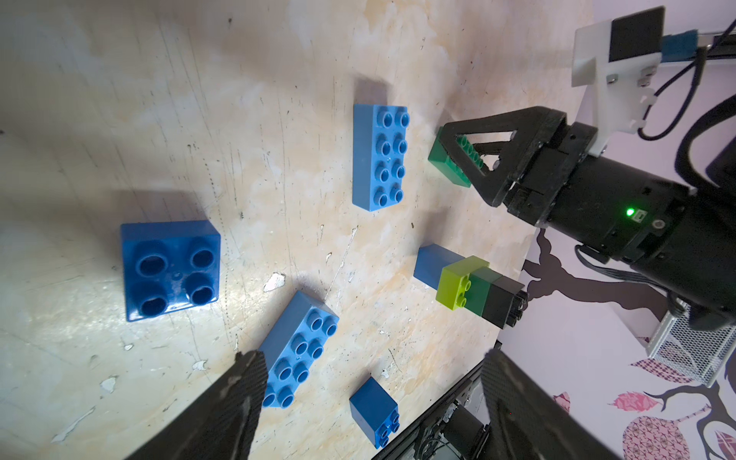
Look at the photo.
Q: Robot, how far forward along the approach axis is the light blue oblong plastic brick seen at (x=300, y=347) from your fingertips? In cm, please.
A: Roughly 4.8 cm.
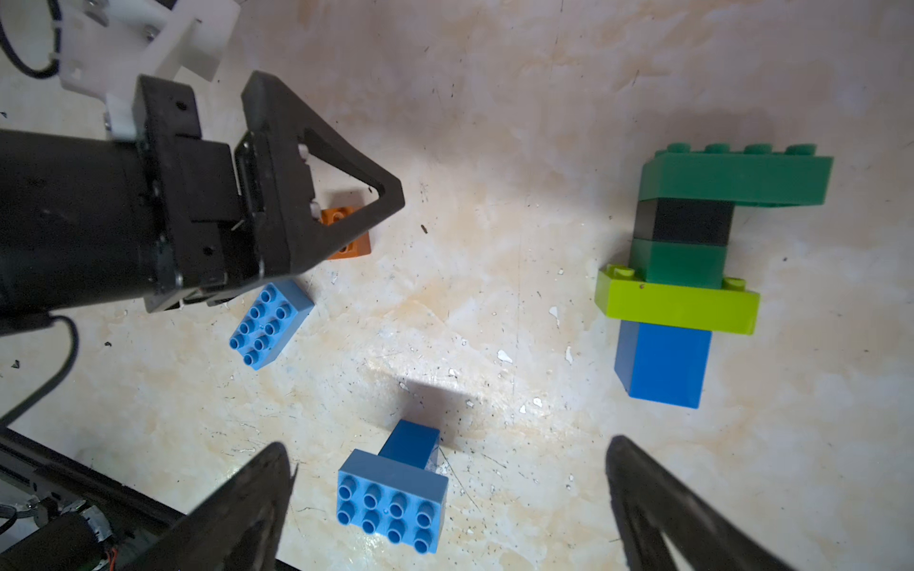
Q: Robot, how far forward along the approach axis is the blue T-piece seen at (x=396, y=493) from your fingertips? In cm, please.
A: Roughly 4.9 cm.
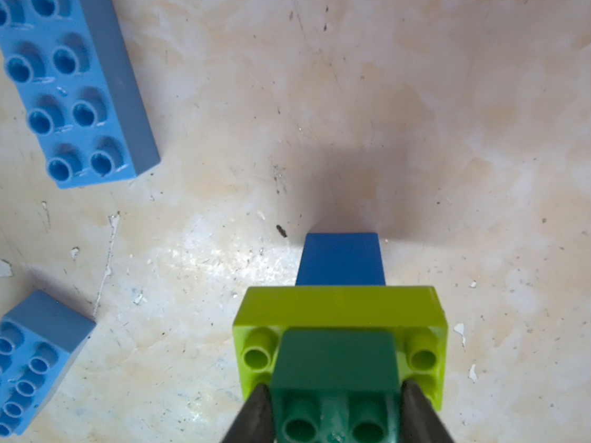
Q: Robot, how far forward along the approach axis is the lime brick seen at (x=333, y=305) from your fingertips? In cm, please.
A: Roughly 1.3 cm.
